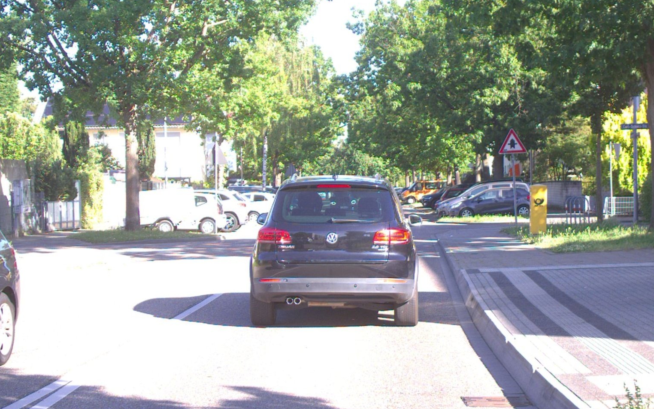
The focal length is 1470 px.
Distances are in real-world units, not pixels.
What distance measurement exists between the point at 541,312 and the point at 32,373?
6.05m

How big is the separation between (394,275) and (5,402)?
5473mm

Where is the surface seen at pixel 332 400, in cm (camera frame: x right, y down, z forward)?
(4, 143, 1081)

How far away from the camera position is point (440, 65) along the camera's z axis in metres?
70.2

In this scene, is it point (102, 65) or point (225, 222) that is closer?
point (102, 65)

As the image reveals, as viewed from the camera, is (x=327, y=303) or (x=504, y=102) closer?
(x=327, y=303)

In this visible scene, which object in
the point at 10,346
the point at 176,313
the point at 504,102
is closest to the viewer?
the point at 10,346

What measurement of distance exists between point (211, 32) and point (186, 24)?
198cm

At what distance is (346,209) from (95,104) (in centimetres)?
2994

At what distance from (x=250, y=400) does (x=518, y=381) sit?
2.44m

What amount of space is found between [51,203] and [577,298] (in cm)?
3500

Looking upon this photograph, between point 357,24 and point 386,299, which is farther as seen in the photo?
point 357,24

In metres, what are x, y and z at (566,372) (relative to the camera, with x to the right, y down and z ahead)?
(1.80, 1.25, 11.06)

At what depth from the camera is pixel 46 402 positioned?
10508 mm

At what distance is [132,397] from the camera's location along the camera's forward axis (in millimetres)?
10908

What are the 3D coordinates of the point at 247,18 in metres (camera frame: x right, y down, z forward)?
(-2.32, -5.40, 42.91)

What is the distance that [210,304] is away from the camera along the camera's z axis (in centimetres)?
1900

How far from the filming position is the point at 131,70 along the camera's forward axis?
43.2m

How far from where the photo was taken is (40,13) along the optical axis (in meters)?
45.5

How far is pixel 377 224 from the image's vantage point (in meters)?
15.1

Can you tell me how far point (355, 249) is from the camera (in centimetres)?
1508

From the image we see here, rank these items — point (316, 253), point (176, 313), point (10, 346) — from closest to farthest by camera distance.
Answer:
point (10, 346), point (316, 253), point (176, 313)

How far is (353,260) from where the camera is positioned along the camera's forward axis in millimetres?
15048
